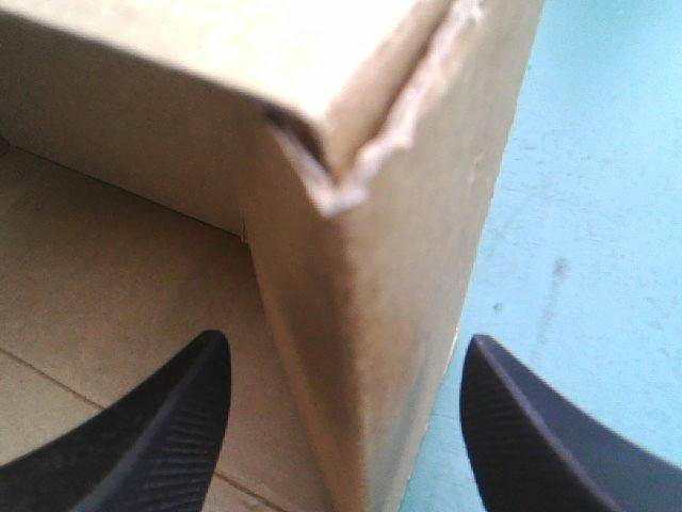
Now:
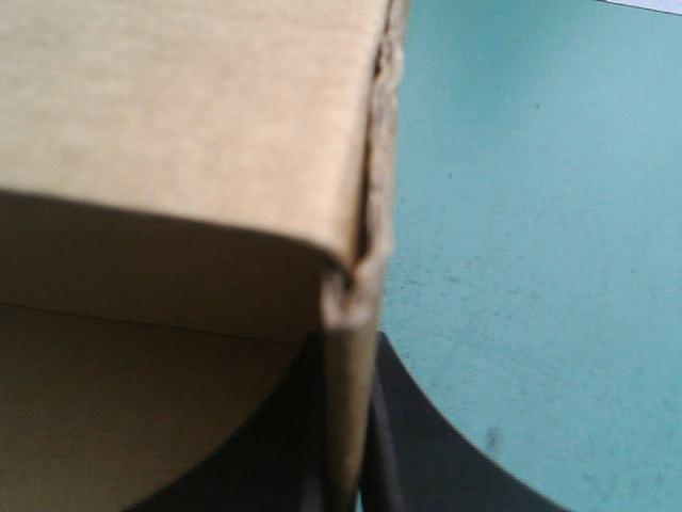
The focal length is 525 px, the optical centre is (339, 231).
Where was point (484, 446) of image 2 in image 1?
[551, 271]
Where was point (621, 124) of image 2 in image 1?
out of view
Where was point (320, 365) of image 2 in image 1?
on the gripper
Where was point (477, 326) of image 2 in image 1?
[550, 184]
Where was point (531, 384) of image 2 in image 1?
[598, 228]
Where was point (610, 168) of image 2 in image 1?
out of view
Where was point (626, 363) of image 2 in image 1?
out of view
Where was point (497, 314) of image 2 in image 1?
[569, 174]
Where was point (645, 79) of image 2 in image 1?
out of view
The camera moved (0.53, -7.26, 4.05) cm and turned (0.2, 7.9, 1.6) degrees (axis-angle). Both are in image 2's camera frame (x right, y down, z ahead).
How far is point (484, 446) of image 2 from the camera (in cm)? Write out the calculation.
Same point in image 1: (551, 271)
Lens distortion: small
Corrected for the turn = (551, 271) rotated by (-0.2, -7.9, -1.6) degrees = (472, 266)
Parallax in y = 266 − 446 = -180 px
Pixels from centre = 266 − 231 = 35 px
Depth = (focal length × move down − pixels from centre × move ahead) ÷ parallax = (525 × (-7.26) − 35 × 4.05) ÷ (-180) = (-3811.5 − 141.75) ÷ (-180) = -3953.25 ÷ (-180) = 22.0 cm
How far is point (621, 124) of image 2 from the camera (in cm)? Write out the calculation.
Same point in image 1: out of view, so can't triangulate
Estimated depth ≈ 33.8 cm
